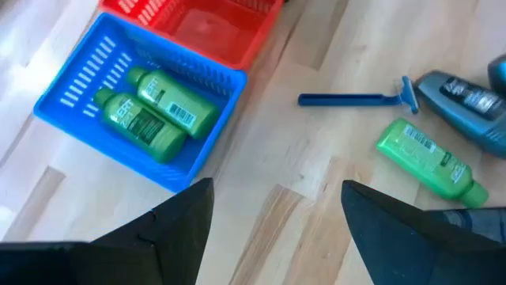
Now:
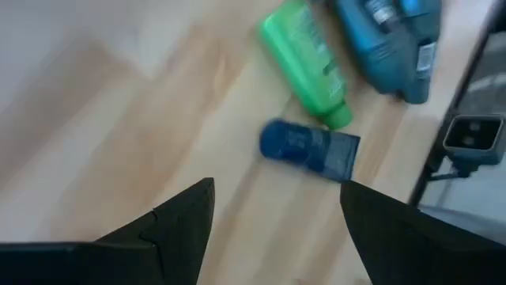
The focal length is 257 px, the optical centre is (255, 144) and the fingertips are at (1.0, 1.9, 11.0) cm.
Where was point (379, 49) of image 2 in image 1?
[491, 132]
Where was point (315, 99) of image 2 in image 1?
[441, 187]
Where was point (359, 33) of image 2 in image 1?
[467, 123]
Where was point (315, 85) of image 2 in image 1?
[437, 176]
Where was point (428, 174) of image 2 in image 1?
out of view
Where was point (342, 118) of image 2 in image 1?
[477, 197]
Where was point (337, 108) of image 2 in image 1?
[467, 188]
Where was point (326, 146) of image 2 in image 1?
[468, 223]
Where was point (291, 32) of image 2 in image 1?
[403, 145]
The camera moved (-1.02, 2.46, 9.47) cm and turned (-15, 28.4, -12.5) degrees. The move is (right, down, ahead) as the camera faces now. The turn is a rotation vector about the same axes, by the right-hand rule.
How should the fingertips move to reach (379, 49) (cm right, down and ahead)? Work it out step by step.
In image 1: (491, 132)
Lens distortion: small
With the camera's turn undone = (491, 132) rotated by (15, -28.4, 12.5) degrees = (327, 102)
Shift in y = 102 - 49 = 53 px
Pixels from centre = 102 - 144 = -42 px
Depth = (focal length × move down - pixels from centre × move ahead) / shift = (257 × 2.46 - (-42) × 9.47) / 53 = (632.22 - (-397.74)) / 53 = 1029.96 / 53 = 19.4 cm
Right of the camera ≈ 9.5 cm
Down from the camera ≈ -7.3 cm
From the fingertips = (right, down, depth) - fingertips = (9.5, -7.3, 19.4) - (1.0, 1.9, 11.0) = (8.5, -9.2, 8.4) cm
If I closed now, would that point be between the fingertips? no
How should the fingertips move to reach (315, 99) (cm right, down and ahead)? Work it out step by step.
In image 1: (441, 187)
Lens distortion: small
With the camera's turn undone = (441, 187) rotated by (15, -28.4, 12.5) degrees = (284, 136)
Shift in y = 136 - 99 = 37 px
Pixels from centre = 136 - 144 = -8 px
Depth = (focal length × move down - pixels from centre × move ahead) / shift = (257 × 2.46 - (-8) × 9.47) / 37 = (632.22 - (-75.76)) / 37 = 707.98 / 37 = 19.1 cm
Right of the camera = (x - centre x) × depth / focal length = (315 - 255) × 19.1 / 257 = 4.5 cm
Down from the camera = (y - centre y) × depth / focal length = (99 - 144) × 19.1 / 257 = -3.3 cm
From the fingertips = (right, down, depth) - fingertips = (4.5, -3.3, 19.1) - (1.0, 1.9, 11.0) = (3.5, -5.2, 8.1) cm
If I closed now, would that point be between the fingertips? no
